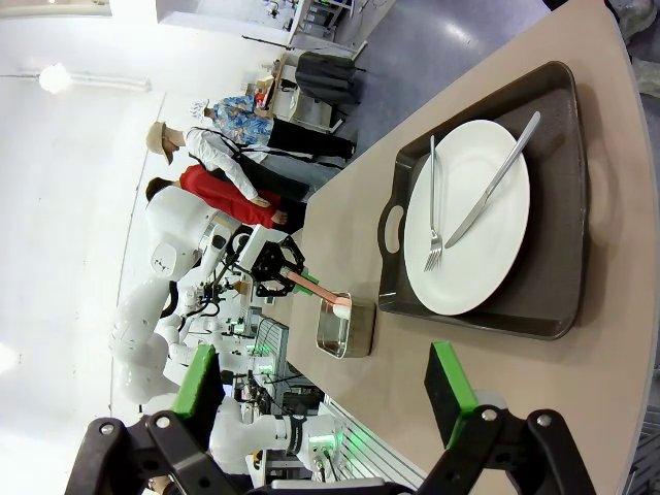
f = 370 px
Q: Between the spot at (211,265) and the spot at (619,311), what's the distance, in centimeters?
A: Approximately 59.3cm.
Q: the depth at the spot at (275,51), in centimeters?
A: Approximately 391.6cm.
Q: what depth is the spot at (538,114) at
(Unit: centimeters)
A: Approximately 34.1cm.
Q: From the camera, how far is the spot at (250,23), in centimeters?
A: Approximately 365.1cm.
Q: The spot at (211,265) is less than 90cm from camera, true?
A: Yes.
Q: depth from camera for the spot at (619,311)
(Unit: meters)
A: Approximately 0.251m.
